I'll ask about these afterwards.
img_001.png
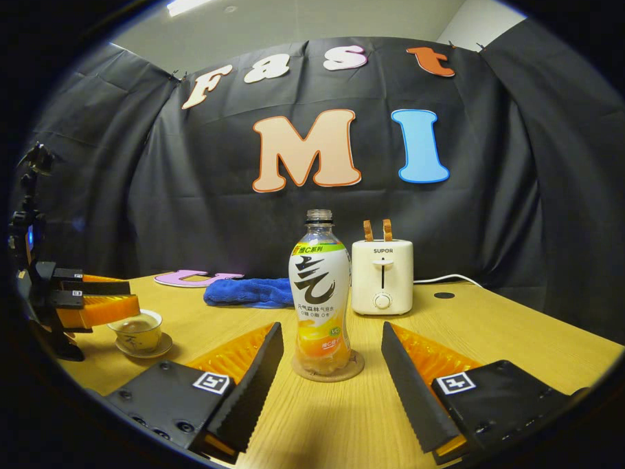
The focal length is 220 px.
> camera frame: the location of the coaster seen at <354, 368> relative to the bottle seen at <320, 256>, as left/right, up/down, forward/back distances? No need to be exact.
right: 4 centimetres; down: 17 centimetres; forward: 3 centimetres
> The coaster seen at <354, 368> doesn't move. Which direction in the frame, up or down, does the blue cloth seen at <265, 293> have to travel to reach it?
down
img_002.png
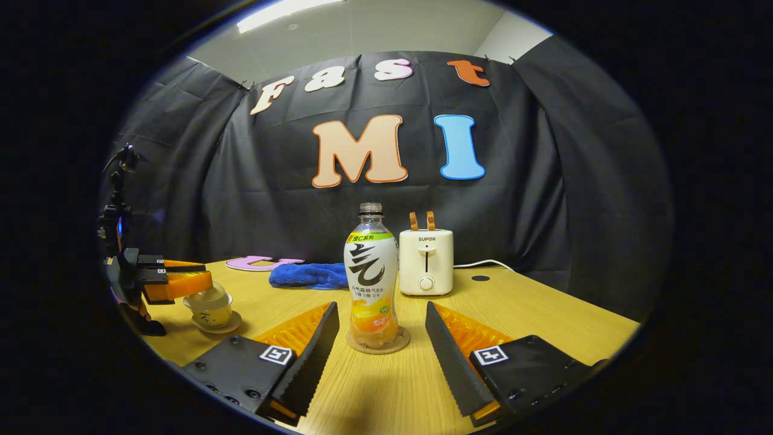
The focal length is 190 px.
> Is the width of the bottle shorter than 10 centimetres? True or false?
true
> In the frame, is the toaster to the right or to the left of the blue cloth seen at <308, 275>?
right
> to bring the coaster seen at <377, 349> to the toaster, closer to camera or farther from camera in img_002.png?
farther
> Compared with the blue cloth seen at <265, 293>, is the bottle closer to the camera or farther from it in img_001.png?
closer
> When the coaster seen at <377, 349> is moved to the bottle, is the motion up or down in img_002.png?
up
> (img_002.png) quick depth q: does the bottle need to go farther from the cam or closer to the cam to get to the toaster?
farther
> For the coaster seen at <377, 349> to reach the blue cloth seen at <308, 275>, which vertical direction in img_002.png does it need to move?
up
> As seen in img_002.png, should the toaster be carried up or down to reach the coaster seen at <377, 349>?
down
